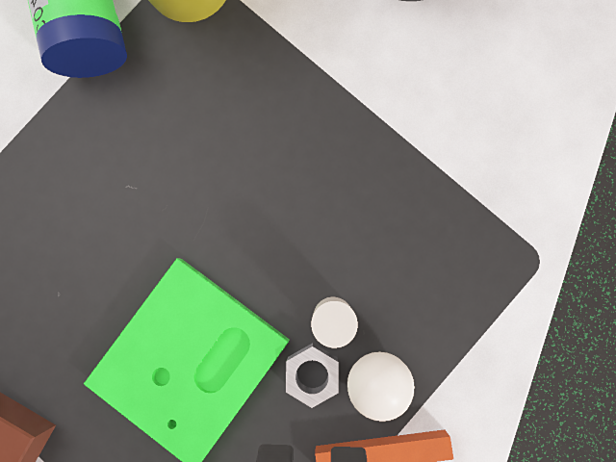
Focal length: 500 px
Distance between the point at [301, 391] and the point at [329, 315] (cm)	6.0
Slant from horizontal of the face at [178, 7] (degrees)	83
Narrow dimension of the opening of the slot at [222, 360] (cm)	2.1
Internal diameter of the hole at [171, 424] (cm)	0.6
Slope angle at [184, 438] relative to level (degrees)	0
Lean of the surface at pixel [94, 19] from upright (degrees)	46
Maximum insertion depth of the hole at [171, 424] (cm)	0.7
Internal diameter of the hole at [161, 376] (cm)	1.2
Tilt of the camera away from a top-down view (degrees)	5
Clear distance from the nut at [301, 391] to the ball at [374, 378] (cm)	0.6
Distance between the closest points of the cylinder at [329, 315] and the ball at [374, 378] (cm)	1.6
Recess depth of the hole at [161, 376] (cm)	0.6
